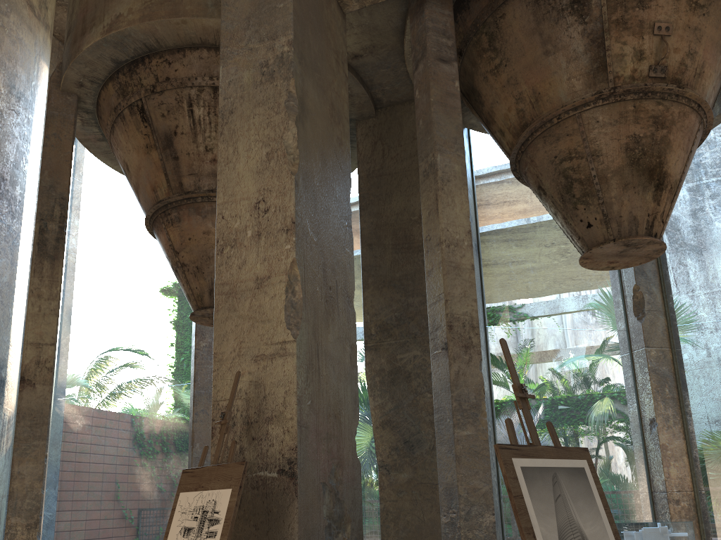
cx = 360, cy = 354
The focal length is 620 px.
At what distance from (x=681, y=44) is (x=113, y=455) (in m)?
33.8

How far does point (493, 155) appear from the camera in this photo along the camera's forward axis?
72.7ft

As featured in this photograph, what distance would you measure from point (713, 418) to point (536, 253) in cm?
1645

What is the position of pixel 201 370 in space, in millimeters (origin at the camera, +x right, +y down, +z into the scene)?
(-2454, 256, 9522)

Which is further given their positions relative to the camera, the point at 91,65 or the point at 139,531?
the point at 139,531

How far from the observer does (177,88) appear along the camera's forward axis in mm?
7037

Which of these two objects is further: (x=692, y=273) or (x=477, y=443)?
(x=692, y=273)

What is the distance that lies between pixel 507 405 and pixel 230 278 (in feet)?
125

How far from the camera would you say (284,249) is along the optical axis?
13.6 ft

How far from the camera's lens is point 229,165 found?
4454mm

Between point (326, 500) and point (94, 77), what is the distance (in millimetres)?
6108

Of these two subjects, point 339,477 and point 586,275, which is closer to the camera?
point 339,477

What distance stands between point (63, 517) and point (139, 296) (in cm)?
1500

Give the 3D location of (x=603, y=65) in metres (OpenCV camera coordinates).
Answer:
(2.23, -2.64, 5.67)

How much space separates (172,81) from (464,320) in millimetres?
4517

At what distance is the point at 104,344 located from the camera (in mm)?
22609

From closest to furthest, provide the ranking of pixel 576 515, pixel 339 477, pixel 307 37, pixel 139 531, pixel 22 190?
pixel 576 515 → pixel 339 477 → pixel 307 37 → pixel 22 190 → pixel 139 531

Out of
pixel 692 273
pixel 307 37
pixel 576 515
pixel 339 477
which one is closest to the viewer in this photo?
pixel 576 515

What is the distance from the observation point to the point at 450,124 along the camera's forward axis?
221 inches

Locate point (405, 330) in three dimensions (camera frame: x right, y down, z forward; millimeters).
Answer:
(549, -276, 7487)

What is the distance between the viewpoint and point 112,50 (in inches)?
273

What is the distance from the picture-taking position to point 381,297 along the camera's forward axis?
7698 millimetres

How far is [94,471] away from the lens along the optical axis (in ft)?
110
